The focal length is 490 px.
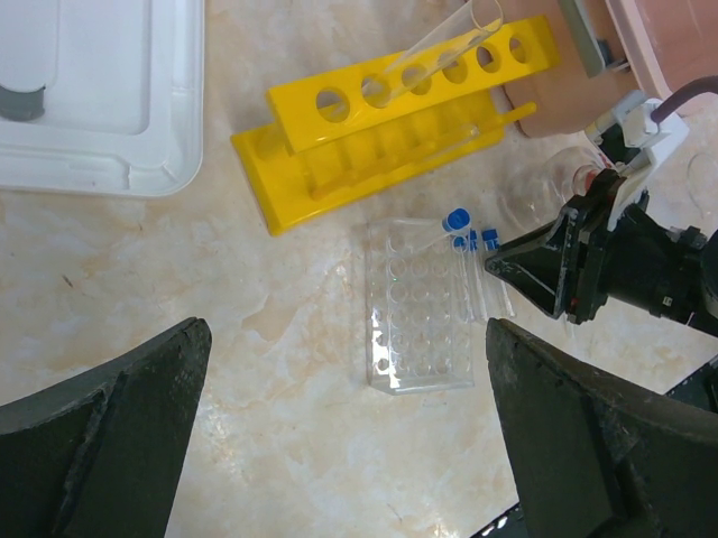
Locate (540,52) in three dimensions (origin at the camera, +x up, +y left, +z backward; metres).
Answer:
(0.160, -0.133, -0.358)

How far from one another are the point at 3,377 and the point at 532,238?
386mm

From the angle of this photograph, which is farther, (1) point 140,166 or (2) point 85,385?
(1) point 140,166

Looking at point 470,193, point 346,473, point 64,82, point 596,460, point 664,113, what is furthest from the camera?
point 470,193

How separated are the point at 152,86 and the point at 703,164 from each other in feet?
2.028

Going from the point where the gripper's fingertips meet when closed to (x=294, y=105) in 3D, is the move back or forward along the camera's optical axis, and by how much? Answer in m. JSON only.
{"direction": "forward", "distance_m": 0.125}

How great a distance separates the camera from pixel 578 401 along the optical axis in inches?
3.57

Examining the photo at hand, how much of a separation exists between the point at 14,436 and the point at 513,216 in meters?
0.445

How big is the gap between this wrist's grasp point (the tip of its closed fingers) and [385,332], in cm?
24.7

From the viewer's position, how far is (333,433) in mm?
371

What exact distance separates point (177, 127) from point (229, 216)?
0.069 meters

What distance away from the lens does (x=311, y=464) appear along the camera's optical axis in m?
0.362

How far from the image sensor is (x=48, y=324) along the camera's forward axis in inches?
11.58

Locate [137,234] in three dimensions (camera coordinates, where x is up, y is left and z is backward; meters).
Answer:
(0.023, 0.148, -0.319)

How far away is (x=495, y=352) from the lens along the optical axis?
5.60 inches

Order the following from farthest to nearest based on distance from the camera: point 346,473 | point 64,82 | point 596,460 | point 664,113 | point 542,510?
point 346,473
point 64,82
point 664,113
point 542,510
point 596,460

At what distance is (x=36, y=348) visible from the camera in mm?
291

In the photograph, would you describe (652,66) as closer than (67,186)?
No

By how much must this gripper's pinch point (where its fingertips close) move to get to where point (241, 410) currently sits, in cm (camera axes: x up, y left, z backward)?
(-8.2, 8.0, -19.3)

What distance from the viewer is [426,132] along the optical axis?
40.4cm

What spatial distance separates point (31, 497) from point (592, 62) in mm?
375

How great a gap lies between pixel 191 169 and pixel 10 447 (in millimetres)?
284

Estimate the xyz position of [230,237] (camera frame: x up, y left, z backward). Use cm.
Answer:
(2.3, 9.2, -34.5)

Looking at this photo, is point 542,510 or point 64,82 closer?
point 542,510

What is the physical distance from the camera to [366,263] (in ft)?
1.277

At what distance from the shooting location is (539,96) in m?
0.423

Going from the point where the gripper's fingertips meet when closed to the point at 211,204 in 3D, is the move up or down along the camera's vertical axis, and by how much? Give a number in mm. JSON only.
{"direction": "up", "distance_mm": 65}
